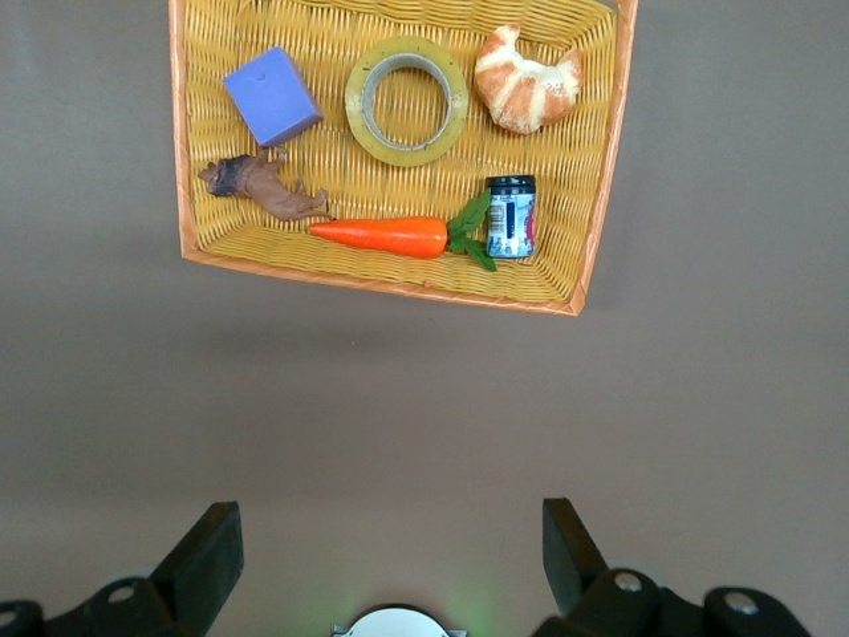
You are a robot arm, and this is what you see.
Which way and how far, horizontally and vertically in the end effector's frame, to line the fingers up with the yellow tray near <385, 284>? 2.7 centimetres left; 5.5 centimetres up
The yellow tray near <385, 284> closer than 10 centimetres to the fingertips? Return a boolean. False
